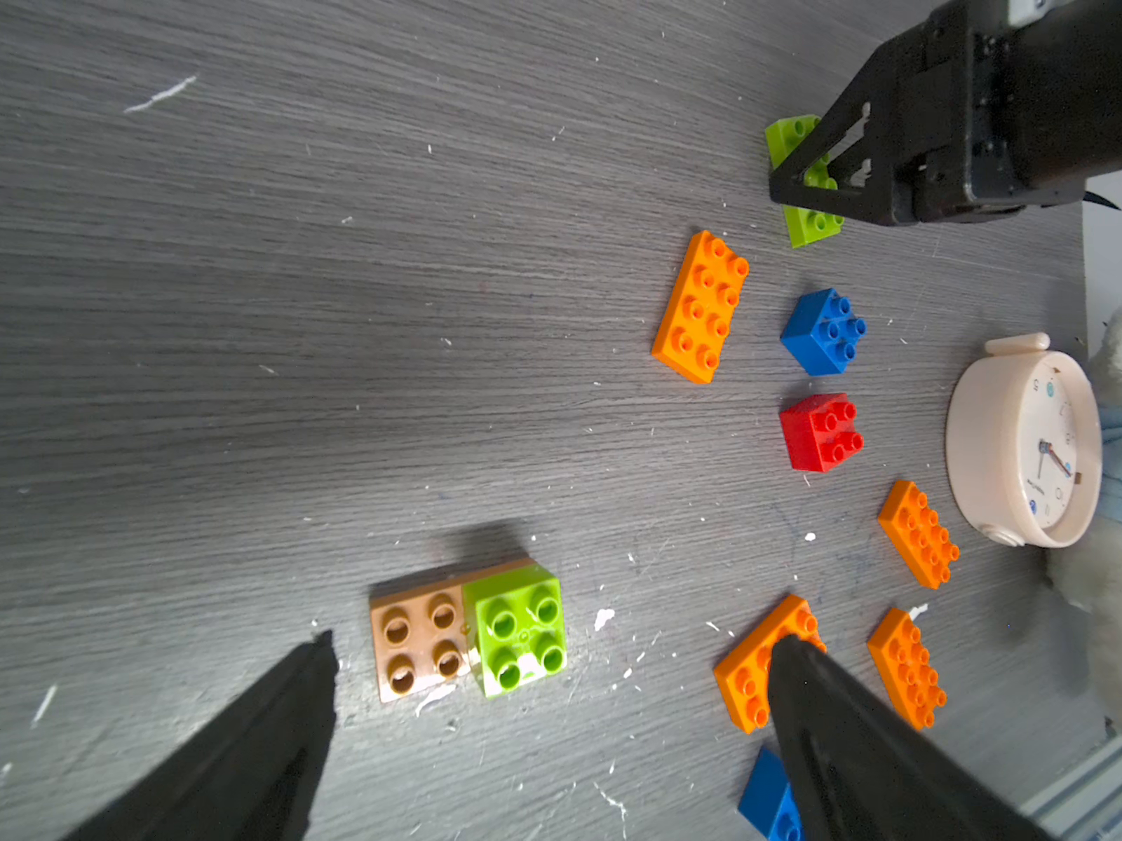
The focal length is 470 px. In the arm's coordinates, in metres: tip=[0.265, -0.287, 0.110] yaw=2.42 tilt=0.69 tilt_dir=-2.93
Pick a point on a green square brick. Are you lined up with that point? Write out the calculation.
Green square brick: pixel (517, 631)
Spot straight below the gripper: (434, 562)
Gap right in the image ~ 0.022 m
Gap up in the image ~ -0.018 m
Image right, in the arm's axes = (cos(yaw), sin(yaw)) = (cos(2.42), sin(2.42)) = (-0.751, 0.661)
Image up, in the arm's axes = (-sin(yaw), cos(yaw)) = (-0.661, -0.751)
Move = gap right * image right + gap up * image up = 0.022 * (-0.751, 0.661) + (-0.018) * (-0.661, -0.751) = (-0.005, 0.028) m
New position = tip + move = (0.265, -0.287) + (-0.005, 0.028) = (0.260, -0.259) m
Distance to move = sqrt((-0.005)**2 + 0.028**2) = 0.028 m
Lined up (within 0.02 m)? 0.028 >= 0.02, so no
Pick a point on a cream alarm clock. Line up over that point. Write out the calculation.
Cream alarm clock: pixel (1026, 443)
Spot straight below the gripper: (434, 562)
Gap right in the image ~ 0.382 m
Gap up in the image ~ 0.039 m
Image right, in the arm's axes = (cos(yaw), sin(yaw)) = (cos(2.42), sin(2.42)) = (-0.751, 0.661)
Image up, in the arm's axes = (-sin(yaw), cos(yaw)) = (-0.661, -0.751)
Move = gap right * image right + gap up * image up = 0.382 * (-0.751, 0.661) + 0.039 * (-0.661, -0.751) = (-0.313, 0.223) m
New position = tip + move = (0.265, -0.287) + (-0.313, 0.223) = (-0.048, -0.064) m
Distance to move = sqrt((-0.313)**2 + 0.223**2) = 0.384 m
Already lined up (within 0.02 m)? 0.384 >= 0.02, so no
